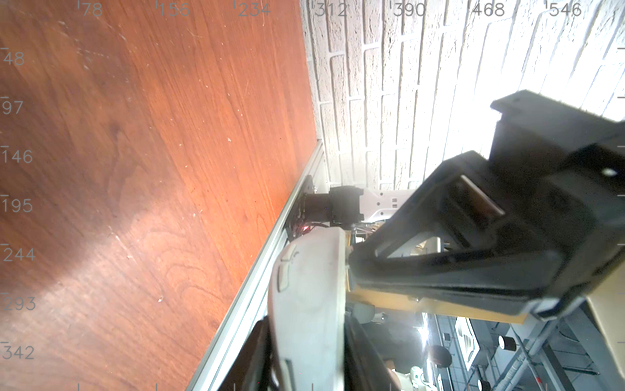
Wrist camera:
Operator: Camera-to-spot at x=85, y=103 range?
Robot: 13.4 centimeters.
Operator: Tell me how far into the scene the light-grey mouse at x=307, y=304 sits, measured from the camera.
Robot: 6.9 centimeters.
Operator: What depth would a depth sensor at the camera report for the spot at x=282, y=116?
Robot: 42.5 centimeters.
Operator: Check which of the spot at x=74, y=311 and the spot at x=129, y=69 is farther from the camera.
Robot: The spot at x=129, y=69.
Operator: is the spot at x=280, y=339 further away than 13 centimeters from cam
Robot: No.
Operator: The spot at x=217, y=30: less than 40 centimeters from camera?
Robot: Yes.
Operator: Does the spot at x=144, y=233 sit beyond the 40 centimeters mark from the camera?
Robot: No.
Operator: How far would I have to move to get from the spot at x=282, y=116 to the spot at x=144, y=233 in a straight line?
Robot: 32.2 centimeters.
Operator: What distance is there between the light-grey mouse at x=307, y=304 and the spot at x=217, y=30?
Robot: 29.8 centimeters.
